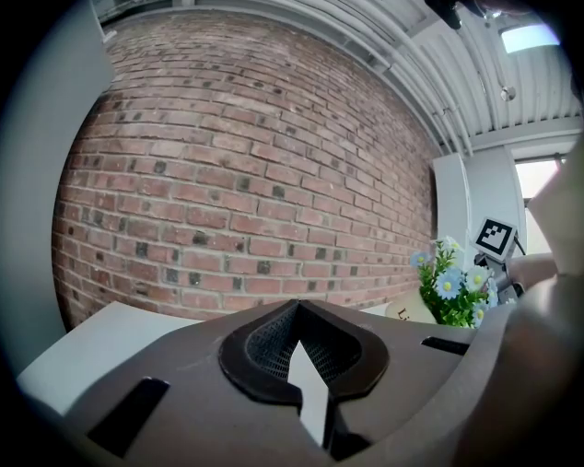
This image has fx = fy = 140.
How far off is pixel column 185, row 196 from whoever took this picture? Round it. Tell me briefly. Roughly 0.32 m from the viewpoint.
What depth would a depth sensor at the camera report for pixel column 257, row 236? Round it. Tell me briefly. It's roughly 0.40 m from the lens.
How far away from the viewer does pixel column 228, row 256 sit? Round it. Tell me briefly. It's about 0.37 m away.
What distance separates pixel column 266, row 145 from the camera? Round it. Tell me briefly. It's about 0.40 m away.
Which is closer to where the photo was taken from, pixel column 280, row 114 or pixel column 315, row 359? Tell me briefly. Pixel column 315, row 359 is the nearer one.
